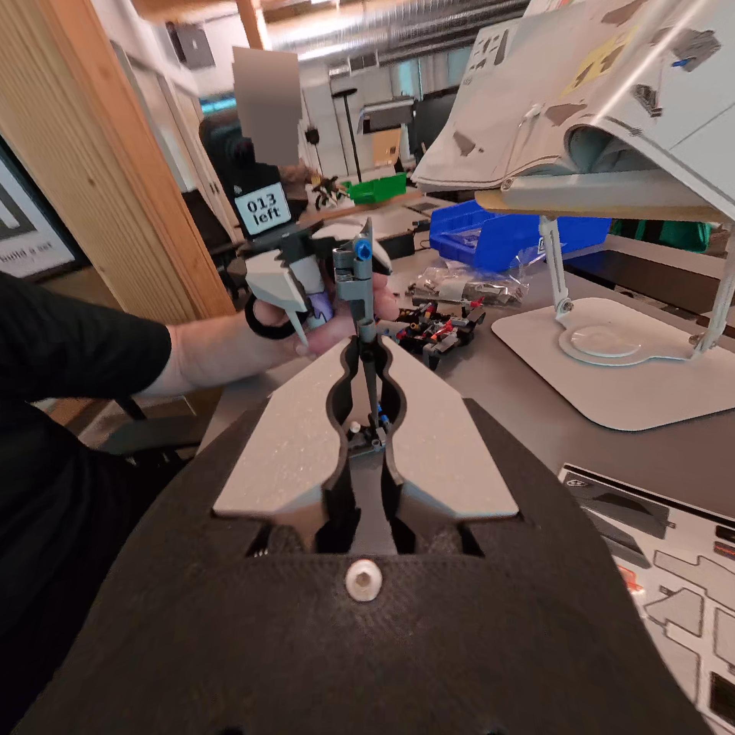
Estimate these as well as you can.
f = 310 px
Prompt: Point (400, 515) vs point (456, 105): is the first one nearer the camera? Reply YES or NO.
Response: YES

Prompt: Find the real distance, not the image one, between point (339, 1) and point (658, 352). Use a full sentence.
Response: A straight line from point (339, 1) to point (658, 352) would be 703.9 cm long.

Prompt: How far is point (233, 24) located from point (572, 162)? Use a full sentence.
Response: The distance from point (233, 24) to point (572, 162) is 670.5 cm.

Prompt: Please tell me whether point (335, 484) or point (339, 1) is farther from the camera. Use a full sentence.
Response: Of point (335, 484) and point (339, 1), the one sitting further away is point (339, 1).

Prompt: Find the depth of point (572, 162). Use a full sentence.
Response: The range from the camera to point (572, 162) is 25.1 cm.

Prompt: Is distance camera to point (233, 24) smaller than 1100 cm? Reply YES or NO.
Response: YES

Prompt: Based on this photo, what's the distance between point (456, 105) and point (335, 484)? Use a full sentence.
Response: Taking depth into account, point (456, 105) and point (335, 484) are 53.1 cm apart.

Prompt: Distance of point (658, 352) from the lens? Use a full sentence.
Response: The distance from the camera to point (658, 352) is 31.3 cm.

